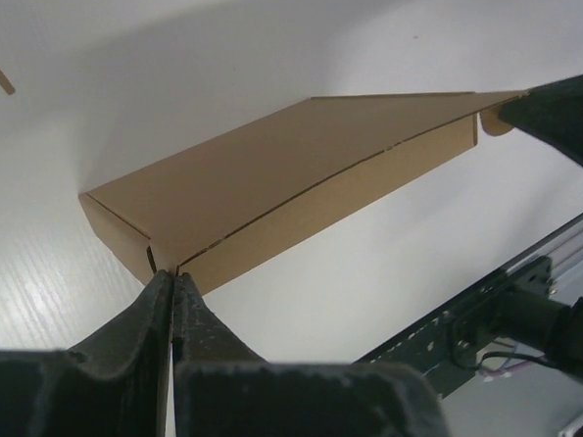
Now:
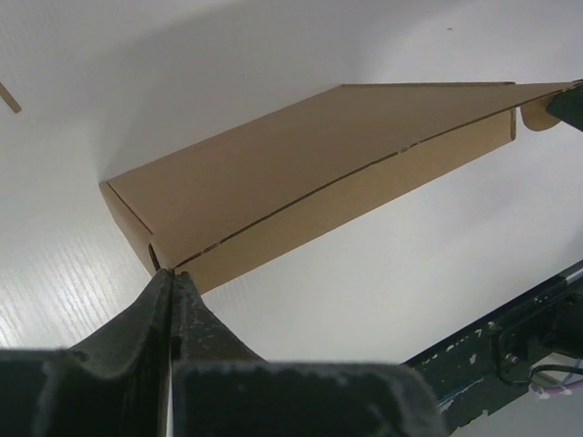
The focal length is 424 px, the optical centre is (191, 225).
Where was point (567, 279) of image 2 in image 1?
[508, 271]
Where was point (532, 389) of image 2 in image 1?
[478, 373]
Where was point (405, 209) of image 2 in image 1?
[372, 203]
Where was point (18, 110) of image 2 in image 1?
[11, 91]
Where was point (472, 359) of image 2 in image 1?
[430, 346]
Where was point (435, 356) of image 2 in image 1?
[399, 344]
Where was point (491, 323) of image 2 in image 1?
[446, 313]
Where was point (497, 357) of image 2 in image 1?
[450, 343]
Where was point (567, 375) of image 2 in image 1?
[507, 360]
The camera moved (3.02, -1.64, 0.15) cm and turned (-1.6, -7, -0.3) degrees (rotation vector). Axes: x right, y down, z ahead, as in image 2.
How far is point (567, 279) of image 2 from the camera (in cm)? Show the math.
In image 1: (508, 271)
Lens distortion: too large to triangulate
Depth by eye ≈ 47.2 cm
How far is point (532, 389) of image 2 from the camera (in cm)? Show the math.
In image 1: (478, 373)
Lens distortion: small
With the camera's turn undone = (478, 373) rotated by (1.6, 7, 0.3) degrees = (556, 375)
Disparity in x = 556 − 532 = 24 px
Pixels from centre = 556 − 191 = 365 px
Depth = (focal length × move right − pixels from centre × move ahead) ÷ disparity = (424 × 3.02 − 365 × 0.15) ÷ 24 = (1280.48 − 54.75) ÷ 24 = 1225.73 ÷ 24 = 51.1 cm
